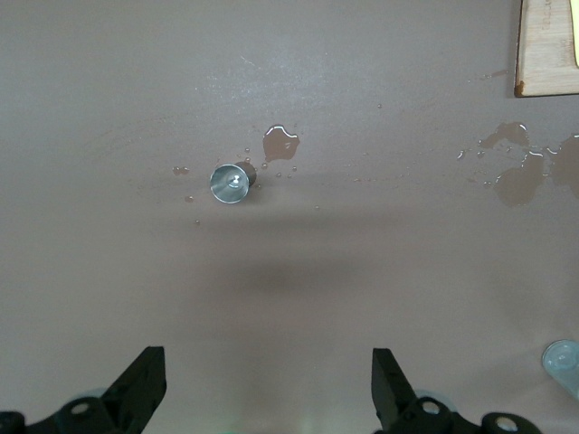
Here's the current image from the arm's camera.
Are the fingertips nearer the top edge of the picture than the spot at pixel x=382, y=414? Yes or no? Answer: Yes
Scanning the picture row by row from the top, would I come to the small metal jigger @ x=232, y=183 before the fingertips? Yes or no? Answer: Yes
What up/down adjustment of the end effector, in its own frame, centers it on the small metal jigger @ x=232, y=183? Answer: Up 0.086 meters
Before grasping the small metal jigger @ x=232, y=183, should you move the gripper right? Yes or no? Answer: No
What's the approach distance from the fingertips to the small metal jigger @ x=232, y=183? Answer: ~0.368 meters
